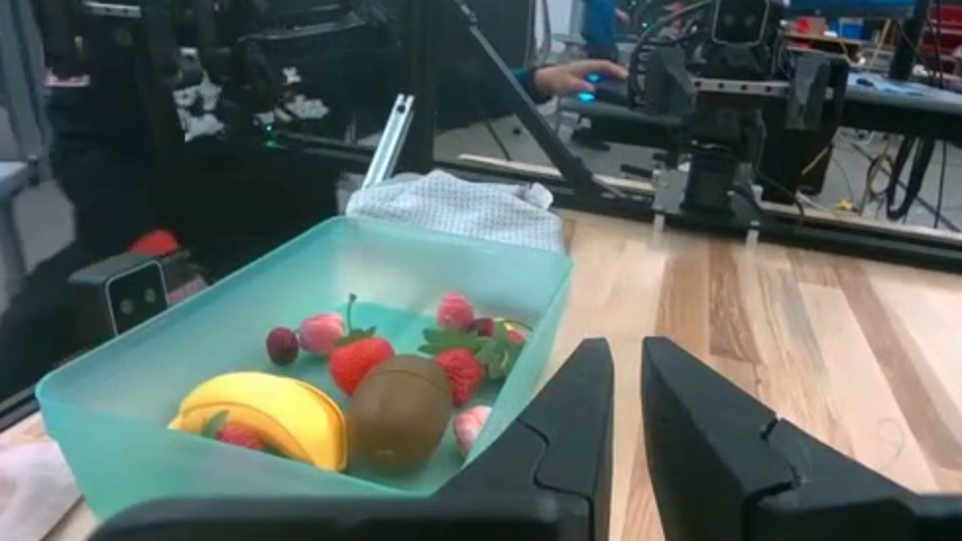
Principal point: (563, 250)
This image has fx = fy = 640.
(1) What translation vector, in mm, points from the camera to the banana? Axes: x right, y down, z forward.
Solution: (-148, 78, 324)
